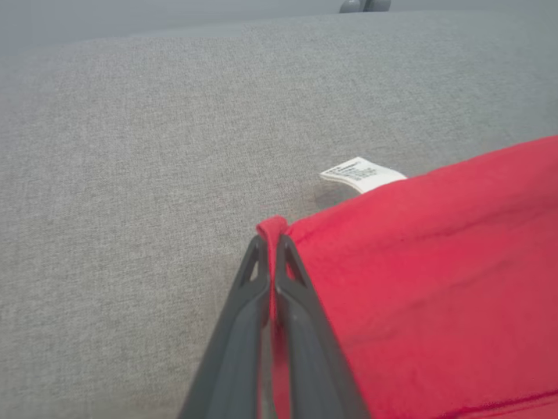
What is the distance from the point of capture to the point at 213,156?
0.18 metres

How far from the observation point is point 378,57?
24.5 centimetres

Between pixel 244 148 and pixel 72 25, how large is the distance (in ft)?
1.56

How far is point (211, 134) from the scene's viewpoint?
0.619 feet

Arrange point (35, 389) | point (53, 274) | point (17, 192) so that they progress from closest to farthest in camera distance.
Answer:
point (35, 389), point (53, 274), point (17, 192)

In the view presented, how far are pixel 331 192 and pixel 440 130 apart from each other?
100 mm

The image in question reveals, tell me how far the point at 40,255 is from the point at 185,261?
0.249 feet

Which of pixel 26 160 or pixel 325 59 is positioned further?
pixel 325 59

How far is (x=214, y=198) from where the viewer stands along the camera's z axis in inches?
6.47

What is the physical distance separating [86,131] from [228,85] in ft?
0.33

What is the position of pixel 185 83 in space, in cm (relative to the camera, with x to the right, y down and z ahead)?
(-6.9, -9.3, 21.5)

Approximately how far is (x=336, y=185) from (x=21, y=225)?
0.18 meters

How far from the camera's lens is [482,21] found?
12.06 inches

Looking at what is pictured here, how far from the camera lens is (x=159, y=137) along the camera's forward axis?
0.609 ft

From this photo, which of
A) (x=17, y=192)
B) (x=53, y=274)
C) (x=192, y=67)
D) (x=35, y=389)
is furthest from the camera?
(x=192, y=67)

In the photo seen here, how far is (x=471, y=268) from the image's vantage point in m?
0.14

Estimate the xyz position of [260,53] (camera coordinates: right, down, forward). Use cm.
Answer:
(-1.5, -12.8, 24.0)

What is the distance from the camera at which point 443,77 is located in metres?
0.23

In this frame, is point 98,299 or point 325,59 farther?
point 325,59

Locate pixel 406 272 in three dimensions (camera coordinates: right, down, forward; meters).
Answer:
(0.060, 0.030, 0.133)

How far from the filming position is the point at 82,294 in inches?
5.33

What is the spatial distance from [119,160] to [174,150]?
34 millimetres

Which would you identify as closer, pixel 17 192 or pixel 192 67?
pixel 17 192
